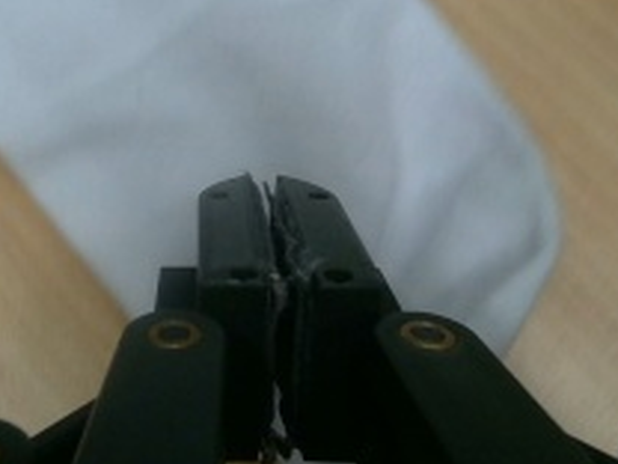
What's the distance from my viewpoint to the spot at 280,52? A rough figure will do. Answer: It's about 5 in away.
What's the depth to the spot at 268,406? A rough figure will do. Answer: The spot at 268,406 sits about 3 in away.
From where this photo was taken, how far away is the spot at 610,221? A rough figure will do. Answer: Estimated at 5 in.
